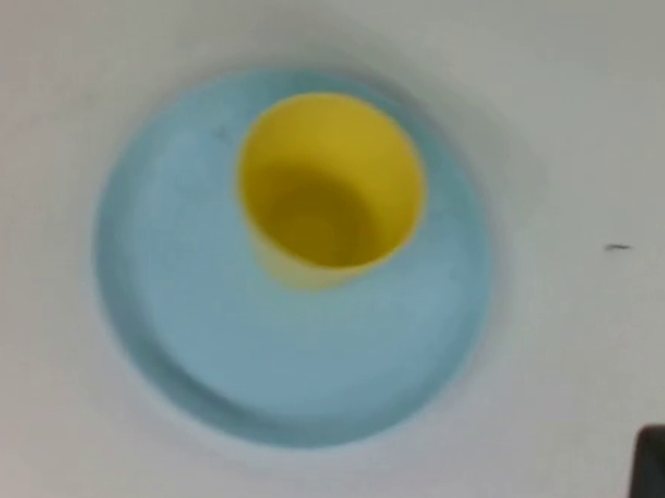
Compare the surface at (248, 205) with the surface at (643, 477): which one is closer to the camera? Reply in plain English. Should be the surface at (643, 477).
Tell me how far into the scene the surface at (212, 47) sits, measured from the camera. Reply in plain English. It's 463 mm away.
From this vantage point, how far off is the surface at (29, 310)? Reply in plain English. I'd estimate 427 mm.
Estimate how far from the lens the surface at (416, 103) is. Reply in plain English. The depth is 472 mm.
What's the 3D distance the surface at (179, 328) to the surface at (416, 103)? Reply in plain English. I get 167 mm.
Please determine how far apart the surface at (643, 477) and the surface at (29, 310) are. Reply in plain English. Close to 364 mm.
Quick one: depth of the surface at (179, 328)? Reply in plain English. It's 431 mm away.
